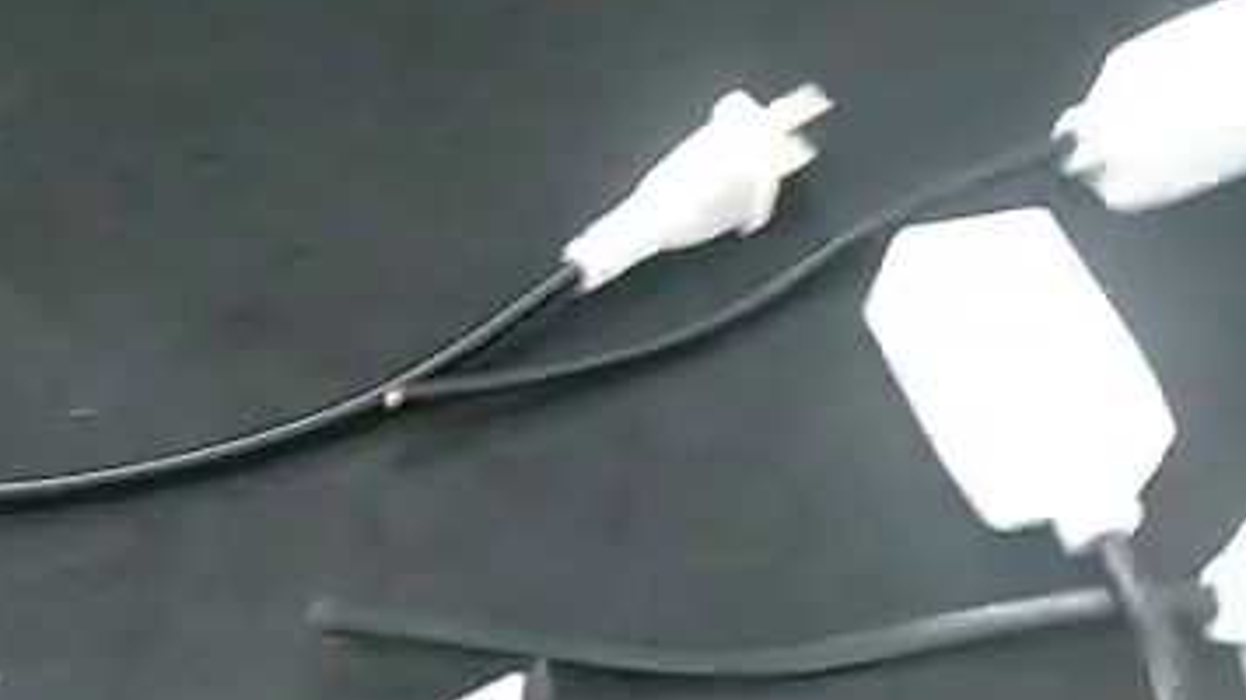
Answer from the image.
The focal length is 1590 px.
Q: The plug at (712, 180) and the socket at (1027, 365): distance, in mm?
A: 55 mm or so.
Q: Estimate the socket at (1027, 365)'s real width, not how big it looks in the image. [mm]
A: Roughly 33 mm.
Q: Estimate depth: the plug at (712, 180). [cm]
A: About 24.4 cm.
